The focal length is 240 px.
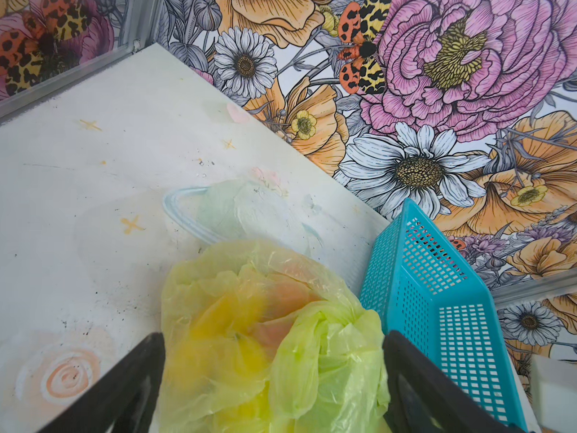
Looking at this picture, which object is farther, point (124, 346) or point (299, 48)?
point (299, 48)

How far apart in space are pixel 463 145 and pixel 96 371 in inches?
26.71

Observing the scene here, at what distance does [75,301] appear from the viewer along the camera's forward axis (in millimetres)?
204

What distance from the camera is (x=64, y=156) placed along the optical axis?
25.0 cm

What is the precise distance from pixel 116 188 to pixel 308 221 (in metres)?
0.302

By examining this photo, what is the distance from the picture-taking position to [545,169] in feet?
1.792

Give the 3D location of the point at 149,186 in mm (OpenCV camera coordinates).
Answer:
(-176, -35, 295)

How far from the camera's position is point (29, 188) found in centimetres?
21.9

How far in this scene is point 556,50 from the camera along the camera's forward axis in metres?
0.409

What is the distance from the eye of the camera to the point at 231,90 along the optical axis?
1.688 feet

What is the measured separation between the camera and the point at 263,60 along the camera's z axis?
1.535ft

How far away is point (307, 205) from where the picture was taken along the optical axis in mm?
477

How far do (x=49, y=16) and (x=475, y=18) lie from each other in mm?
603

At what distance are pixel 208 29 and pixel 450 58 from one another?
439mm

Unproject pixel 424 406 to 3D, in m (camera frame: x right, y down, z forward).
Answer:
(0.039, 0.050, 0.073)

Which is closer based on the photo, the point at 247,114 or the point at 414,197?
the point at 247,114

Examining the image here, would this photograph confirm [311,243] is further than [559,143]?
No
